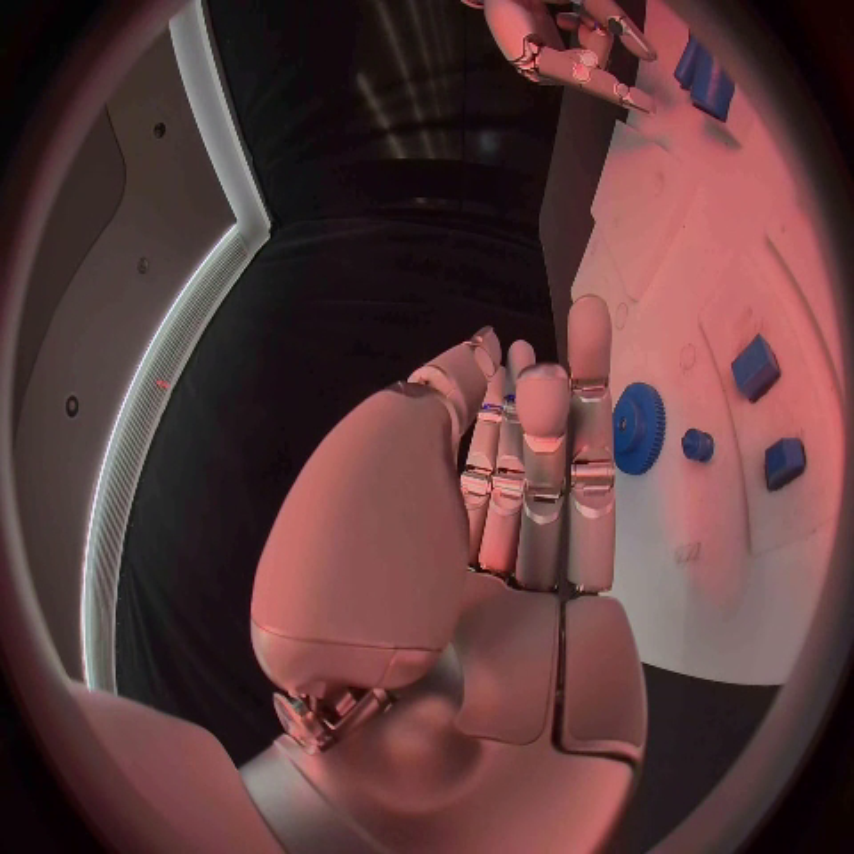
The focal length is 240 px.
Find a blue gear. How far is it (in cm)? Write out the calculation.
Position in the image: (639, 413)
Opposite edges: (638, 383), (638, 474)
Size in pixels = 474 - 383 = 91 px
Real size ≈ 5.7 cm
Distance from the camera = focal length * real size / size in pixels = 240 * 5.7 / 91 = 15.0 cm
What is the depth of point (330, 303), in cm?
92.1
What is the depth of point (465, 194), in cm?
102.4
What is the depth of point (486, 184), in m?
0.917
